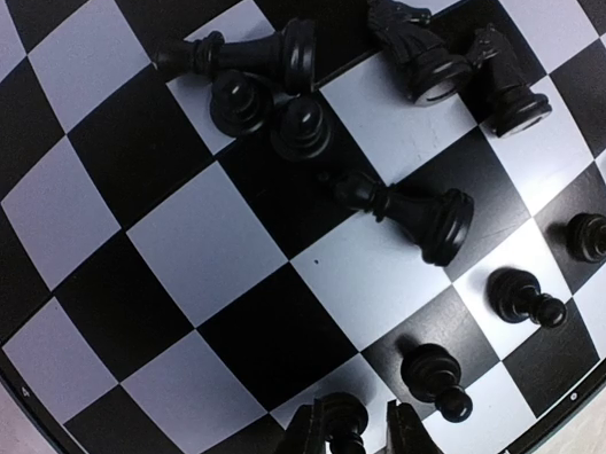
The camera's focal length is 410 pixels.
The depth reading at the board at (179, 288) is 10 centimetres.
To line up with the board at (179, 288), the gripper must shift left.
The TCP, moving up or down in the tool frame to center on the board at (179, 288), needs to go 3 centimetres up.
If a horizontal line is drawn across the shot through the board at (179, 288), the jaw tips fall below it.
